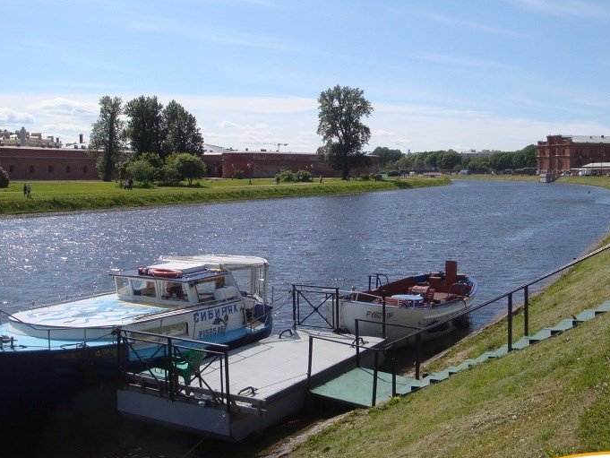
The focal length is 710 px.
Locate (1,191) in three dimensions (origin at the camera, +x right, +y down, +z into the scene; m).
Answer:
(-33.10, -4.10, 76.41)

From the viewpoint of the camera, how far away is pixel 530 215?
67.4m

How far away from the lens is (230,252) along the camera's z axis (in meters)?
41.2

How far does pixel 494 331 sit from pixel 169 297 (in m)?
9.34

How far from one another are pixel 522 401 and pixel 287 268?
26874mm

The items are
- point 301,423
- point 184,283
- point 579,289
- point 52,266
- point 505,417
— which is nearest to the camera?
point 505,417

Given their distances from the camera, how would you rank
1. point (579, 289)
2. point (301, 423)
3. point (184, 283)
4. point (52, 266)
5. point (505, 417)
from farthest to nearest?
point (52, 266)
point (579, 289)
point (184, 283)
point (301, 423)
point (505, 417)

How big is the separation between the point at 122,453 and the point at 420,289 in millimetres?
13686

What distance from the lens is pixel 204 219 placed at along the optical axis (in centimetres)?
6394

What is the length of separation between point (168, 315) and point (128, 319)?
100 centimetres

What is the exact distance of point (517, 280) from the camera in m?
32.3

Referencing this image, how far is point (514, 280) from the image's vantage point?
32.2 m

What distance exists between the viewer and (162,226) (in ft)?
190

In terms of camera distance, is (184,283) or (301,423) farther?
(184,283)

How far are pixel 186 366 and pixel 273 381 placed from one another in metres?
1.99

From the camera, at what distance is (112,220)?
62.9 metres

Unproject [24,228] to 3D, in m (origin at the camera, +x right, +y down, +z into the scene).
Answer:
(-21.87, -0.08, 54.86)

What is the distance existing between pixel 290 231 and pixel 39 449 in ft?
129

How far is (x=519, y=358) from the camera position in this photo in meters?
12.5

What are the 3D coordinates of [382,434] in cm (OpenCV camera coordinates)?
(124, 331, 1165)

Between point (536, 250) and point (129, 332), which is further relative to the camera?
point (536, 250)

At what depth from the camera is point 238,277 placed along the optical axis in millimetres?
32511

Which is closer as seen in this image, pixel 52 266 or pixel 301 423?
pixel 301 423
